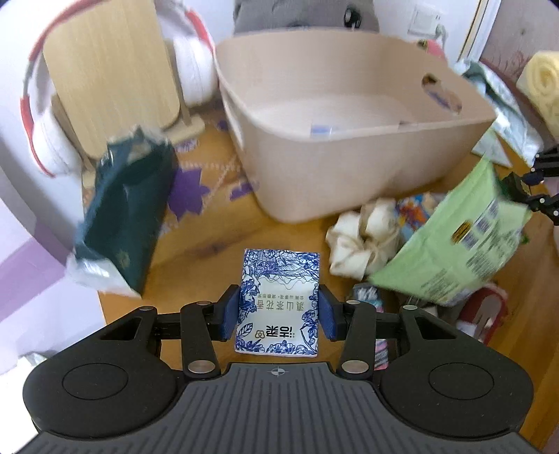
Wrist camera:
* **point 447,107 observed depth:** 27.7 cm
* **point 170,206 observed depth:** 24.8 cm
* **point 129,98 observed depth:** 21.8 cm
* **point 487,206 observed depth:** 12.4 cm
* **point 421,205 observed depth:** 23.2 cm
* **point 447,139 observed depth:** 19.2 cm
